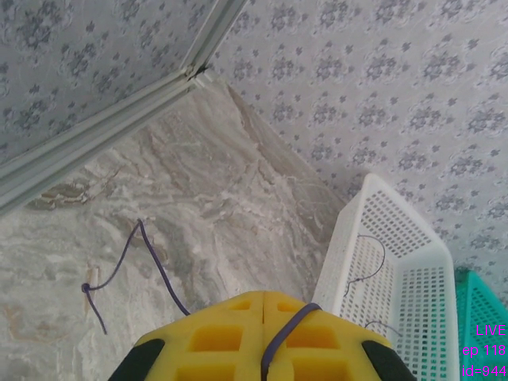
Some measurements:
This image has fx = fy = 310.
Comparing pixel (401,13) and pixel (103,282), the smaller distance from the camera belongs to pixel (103,282).
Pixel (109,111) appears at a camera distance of 46.6 cm.
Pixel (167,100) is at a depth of 52.7 cm.
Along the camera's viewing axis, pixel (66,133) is 41.8 cm out.
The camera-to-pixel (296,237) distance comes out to 55.2 cm.
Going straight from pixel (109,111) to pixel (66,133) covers 7.3 cm.
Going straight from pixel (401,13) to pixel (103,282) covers 54.1 cm.
